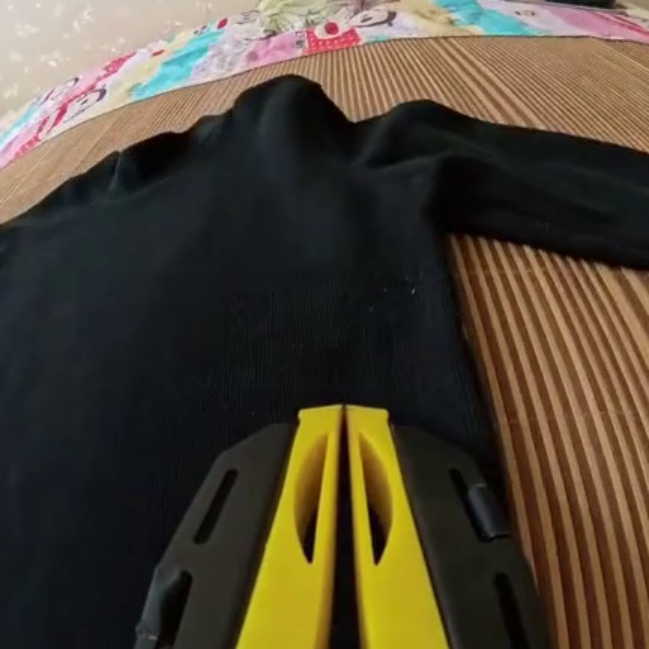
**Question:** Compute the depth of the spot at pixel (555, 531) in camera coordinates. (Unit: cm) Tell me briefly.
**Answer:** 12.9 centimeters from the camera.

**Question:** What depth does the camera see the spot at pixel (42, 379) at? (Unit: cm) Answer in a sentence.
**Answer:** That's 24.2 centimeters.

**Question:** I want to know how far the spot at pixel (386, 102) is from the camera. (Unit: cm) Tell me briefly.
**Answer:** 44.0 centimeters.

